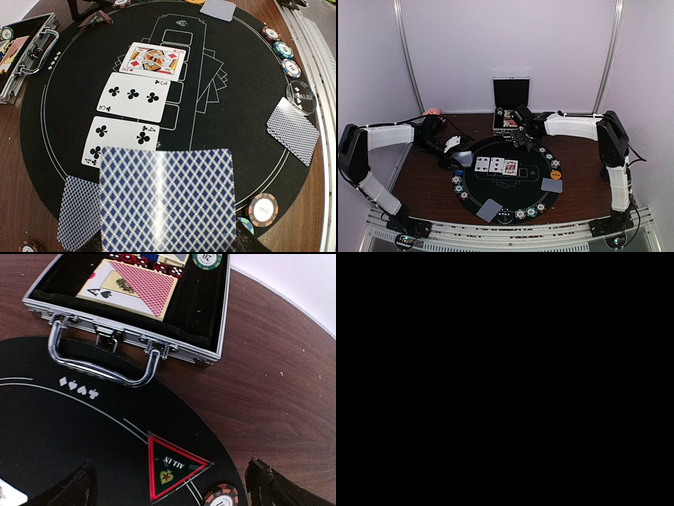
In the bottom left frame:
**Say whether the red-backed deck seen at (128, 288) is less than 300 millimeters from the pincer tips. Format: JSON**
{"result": true}

